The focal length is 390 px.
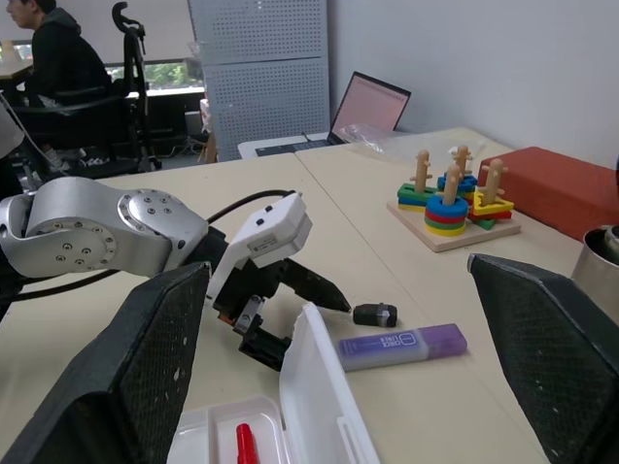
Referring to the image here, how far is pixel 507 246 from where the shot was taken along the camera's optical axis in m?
0.46

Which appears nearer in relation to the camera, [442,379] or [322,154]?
[442,379]

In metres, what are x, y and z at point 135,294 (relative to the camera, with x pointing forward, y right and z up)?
(0.074, -0.034, -0.012)

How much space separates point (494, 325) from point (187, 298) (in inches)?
2.84

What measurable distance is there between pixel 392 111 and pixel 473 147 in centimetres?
30.3

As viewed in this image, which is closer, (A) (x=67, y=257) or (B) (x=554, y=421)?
(B) (x=554, y=421)

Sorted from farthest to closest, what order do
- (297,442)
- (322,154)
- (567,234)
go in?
(322,154)
(567,234)
(297,442)

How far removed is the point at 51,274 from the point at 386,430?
252mm

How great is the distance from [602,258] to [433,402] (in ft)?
0.62

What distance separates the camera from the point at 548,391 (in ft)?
0.23

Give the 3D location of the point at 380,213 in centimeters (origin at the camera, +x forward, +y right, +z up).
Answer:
(53.6, 10.0, 2.6)

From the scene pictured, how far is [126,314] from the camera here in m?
0.07

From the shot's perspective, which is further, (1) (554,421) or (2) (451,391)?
(2) (451,391)

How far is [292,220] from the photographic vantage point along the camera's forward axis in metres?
0.23

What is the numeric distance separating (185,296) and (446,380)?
0.898 ft

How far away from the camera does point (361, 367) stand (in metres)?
0.31

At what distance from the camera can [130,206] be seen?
26.4 centimetres

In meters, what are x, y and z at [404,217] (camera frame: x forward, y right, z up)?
(0.500, 0.125, 0.018)

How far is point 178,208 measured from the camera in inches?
11.29

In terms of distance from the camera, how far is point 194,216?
0.29 metres

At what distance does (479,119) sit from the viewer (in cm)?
81.2

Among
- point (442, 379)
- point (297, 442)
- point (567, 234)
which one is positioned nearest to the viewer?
point (297, 442)

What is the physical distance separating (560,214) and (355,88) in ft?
2.75
